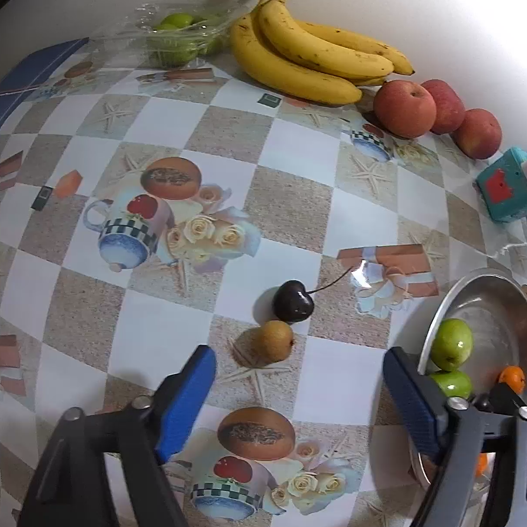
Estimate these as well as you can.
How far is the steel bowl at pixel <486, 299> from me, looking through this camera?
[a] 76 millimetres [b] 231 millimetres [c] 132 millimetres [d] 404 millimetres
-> [b] 231 millimetres
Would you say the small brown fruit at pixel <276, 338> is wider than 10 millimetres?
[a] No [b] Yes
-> [b] Yes
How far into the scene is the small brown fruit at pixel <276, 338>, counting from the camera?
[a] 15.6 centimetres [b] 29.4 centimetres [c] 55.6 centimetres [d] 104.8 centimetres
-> [a] 15.6 centimetres
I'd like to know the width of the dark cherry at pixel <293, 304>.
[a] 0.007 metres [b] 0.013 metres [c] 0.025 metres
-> [c] 0.025 metres
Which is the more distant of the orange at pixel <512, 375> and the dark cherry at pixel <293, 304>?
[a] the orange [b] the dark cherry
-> [a] the orange
